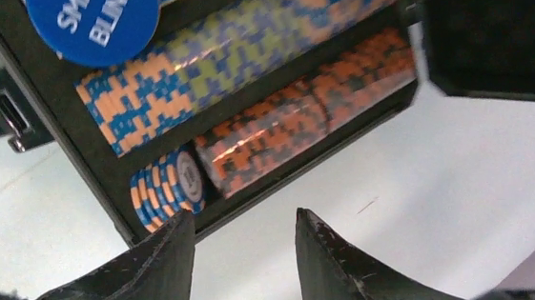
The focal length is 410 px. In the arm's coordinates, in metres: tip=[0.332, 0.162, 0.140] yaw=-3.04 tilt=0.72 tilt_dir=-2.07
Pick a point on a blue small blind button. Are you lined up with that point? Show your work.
Blue small blind button: at (91, 0)
Going straight down, the gripper lands at: (181, 162)
Gap right in the image ~ -0.038 m
Gap up in the image ~ 0.076 m
Image right, in the arm's axes = (cos(yaw), sin(yaw)) = (cos(-3.04), sin(-3.04)) = (-0.995, -0.101)
Image up, in the arm's axes = (-sin(yaw), cos(yaw)) = (0.101, -0.995)
Move = gap right * image right + gap up * image up = -0.038 * (-0.995, -0.101) + 0.076 * (0.101, -0.995) = (0.045, -0.072) m
Target = tip + move = (0.332, 0.162) + (0.045, -0.072) = (0.377, 0.090) m
Length of the move = sqrt(0.045**2 + (-0.072)**2) = 0.085 m
Lined up (within 0.02 m)? 0.085 >= 0.02, so no
